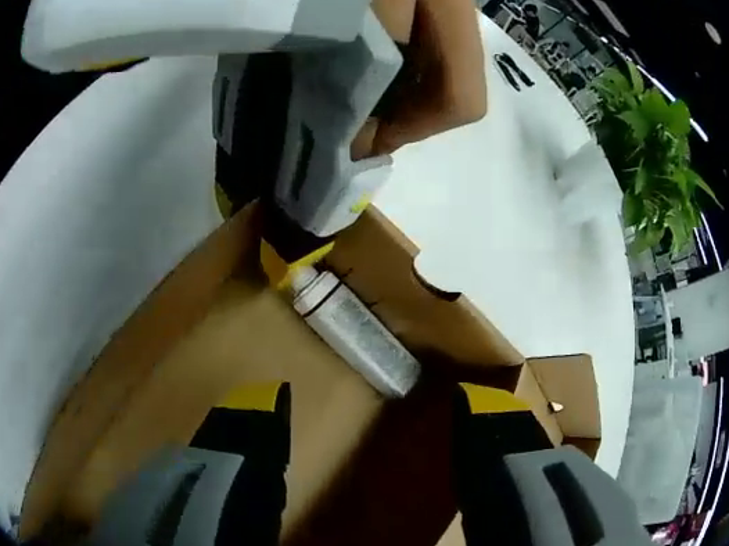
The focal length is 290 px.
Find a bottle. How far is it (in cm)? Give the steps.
Position in the image: (330, 308)
Opposite edges: (332, 349), (371, 311)
Size in pixels = √((371 - 332)² + (349 - 311)²) = 54 px
Actual size ≈ 3.3 cm
Distance = focal length · actual size / size in pixels = 290 · 3.3 / 54 = 17.7 cm
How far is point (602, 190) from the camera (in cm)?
37.9
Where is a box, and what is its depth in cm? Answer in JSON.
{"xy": [370, 502], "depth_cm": 13.5}
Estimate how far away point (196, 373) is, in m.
0.140
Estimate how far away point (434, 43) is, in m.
0.061
